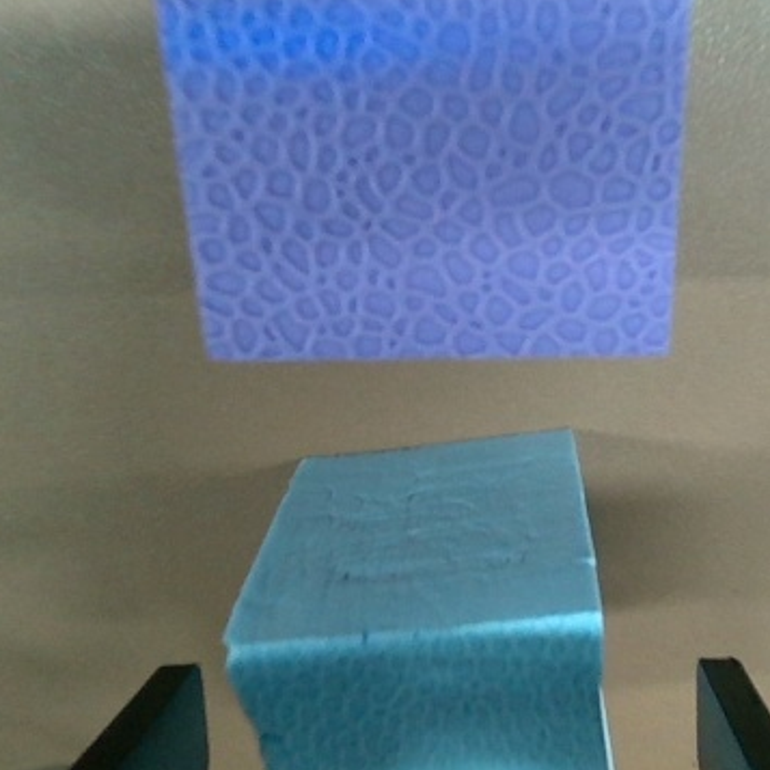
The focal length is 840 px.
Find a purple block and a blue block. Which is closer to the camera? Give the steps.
Purple block: pixel (423, 50), depth ≈ 9.3 cm
Blue block: pixel (413, 637), depth ≈ 12.2 cm
Comparison: 9.3 < 12.2
Answer: purple block
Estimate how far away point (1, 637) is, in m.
0.20
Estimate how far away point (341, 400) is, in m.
0.18
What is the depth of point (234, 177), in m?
0.10
